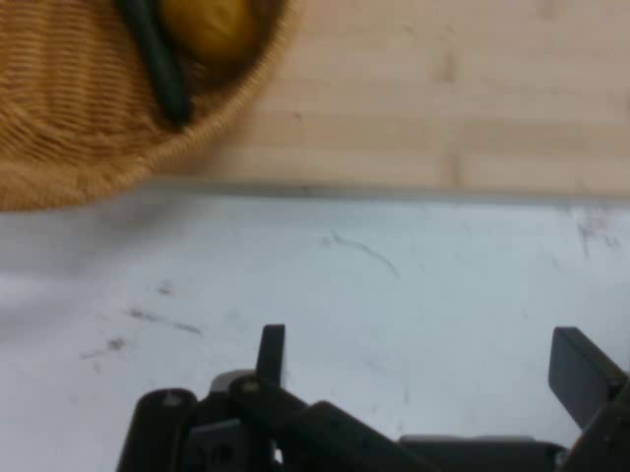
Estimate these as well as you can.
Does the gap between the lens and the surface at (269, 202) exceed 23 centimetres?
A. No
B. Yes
B. Yes
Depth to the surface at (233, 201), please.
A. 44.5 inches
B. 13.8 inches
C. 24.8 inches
B. 13.8 inches
